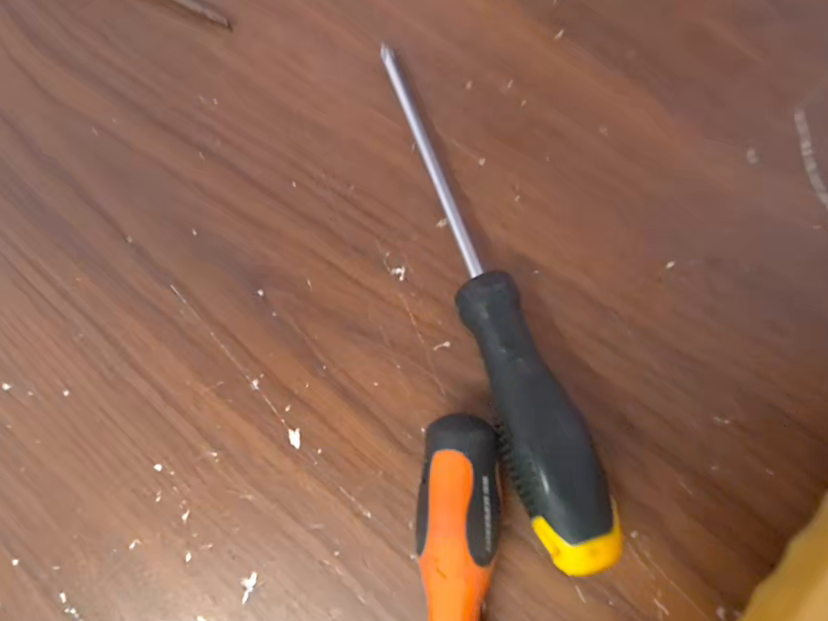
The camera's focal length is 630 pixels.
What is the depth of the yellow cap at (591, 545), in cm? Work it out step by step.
Physical span ≈ 2.0 cm
Edge pixels: (546, 547), (622, 544)
Apparent span = √((622 − 546)² + (547 − 544)²) = 76 px
Distance from the camera = focal length × physical span ÷ apparent span = 630 × 2.0 ÷ 76 = 16.6 cm
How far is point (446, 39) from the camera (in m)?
0.250
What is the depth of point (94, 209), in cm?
27.9
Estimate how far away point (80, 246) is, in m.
0.276
